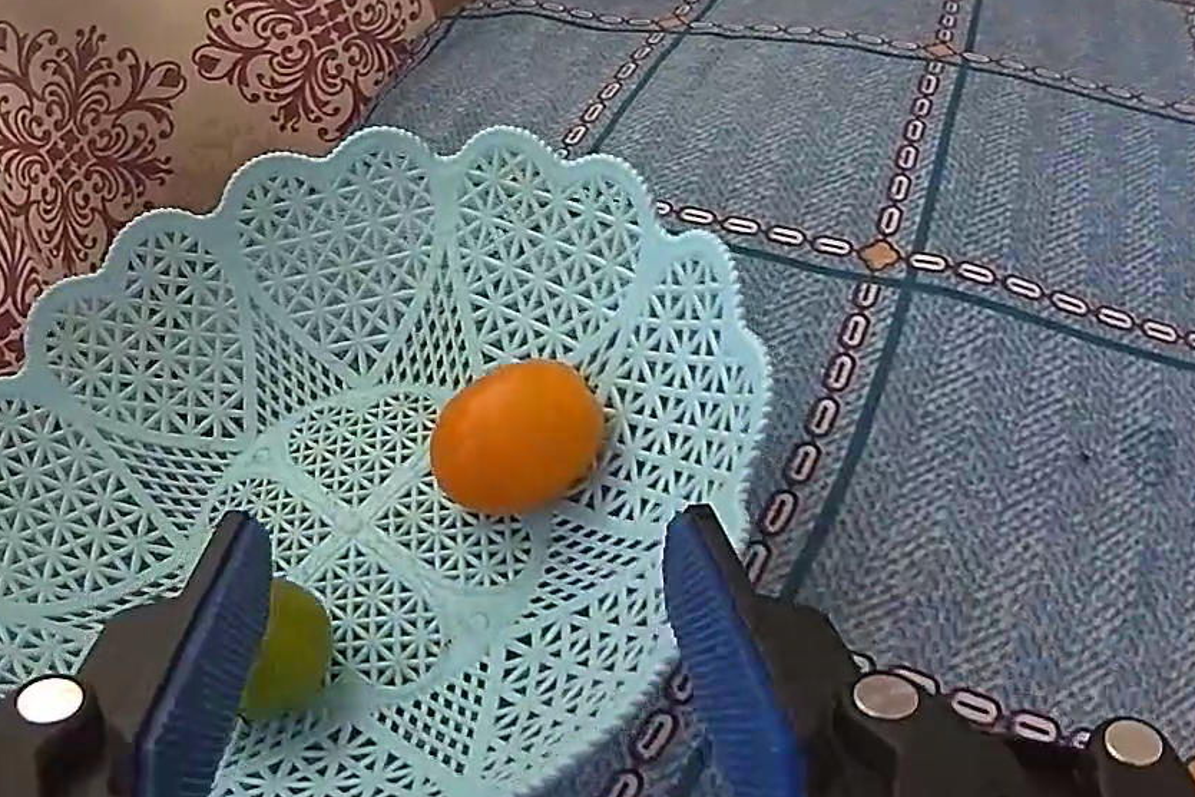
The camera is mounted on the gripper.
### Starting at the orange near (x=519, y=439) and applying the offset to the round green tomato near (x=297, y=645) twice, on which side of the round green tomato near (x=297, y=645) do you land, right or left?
Left.

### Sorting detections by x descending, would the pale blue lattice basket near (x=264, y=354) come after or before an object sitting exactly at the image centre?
After.

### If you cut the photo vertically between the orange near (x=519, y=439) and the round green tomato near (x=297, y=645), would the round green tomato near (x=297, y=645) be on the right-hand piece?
No.

